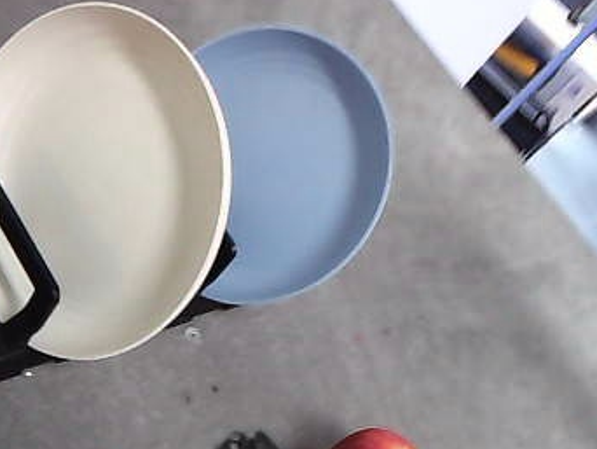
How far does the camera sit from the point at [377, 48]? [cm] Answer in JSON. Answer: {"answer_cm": 99.8}
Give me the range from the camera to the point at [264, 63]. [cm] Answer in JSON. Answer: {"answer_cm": 57.5}
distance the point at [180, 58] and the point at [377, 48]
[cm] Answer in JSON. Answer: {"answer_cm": 60.6}
